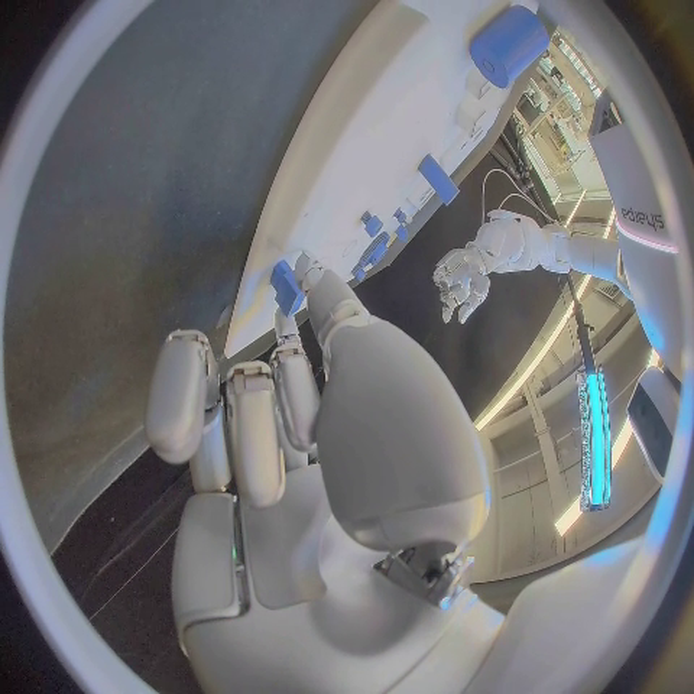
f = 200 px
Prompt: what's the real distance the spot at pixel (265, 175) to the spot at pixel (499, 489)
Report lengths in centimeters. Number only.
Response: 322.7

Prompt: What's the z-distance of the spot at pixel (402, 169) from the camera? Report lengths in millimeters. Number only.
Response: 123

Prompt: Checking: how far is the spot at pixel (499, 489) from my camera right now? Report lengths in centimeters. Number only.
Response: 182.5

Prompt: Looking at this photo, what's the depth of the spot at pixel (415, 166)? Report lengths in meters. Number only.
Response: 0.132

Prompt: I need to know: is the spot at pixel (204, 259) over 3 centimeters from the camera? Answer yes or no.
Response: yes

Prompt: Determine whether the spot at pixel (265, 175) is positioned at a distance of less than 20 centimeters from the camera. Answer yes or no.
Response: yes

